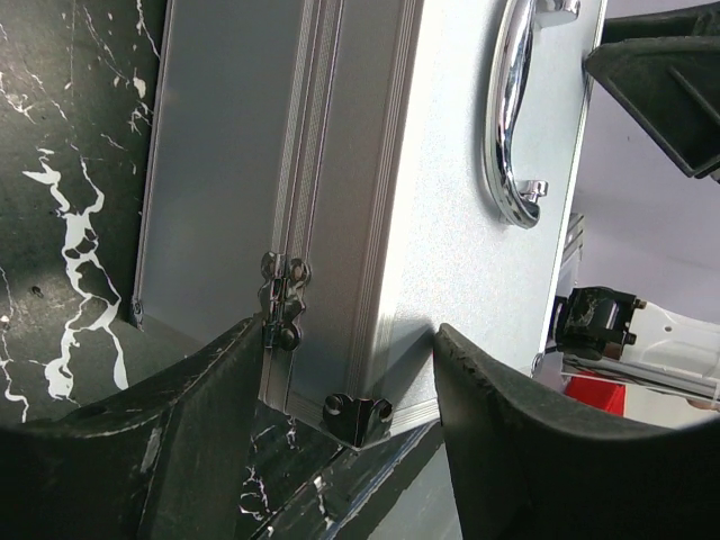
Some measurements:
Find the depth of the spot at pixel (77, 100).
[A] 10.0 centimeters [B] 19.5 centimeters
B
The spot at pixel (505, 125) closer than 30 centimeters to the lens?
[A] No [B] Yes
B
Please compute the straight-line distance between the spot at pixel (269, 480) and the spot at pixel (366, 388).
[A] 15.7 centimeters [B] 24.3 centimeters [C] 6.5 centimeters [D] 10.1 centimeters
B
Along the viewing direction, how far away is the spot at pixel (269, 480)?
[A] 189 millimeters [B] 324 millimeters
B
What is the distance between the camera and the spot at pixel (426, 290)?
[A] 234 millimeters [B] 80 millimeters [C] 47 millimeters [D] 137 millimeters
D
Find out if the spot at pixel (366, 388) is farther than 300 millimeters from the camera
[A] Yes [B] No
B
